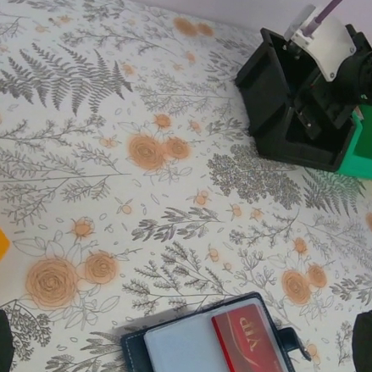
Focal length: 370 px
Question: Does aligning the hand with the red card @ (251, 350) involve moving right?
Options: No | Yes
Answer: Yes

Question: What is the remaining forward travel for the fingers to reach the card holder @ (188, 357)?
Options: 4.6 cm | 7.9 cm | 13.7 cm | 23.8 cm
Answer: 13.7 cm

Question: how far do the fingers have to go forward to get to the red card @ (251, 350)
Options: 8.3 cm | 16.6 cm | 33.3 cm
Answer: 16.6 cm

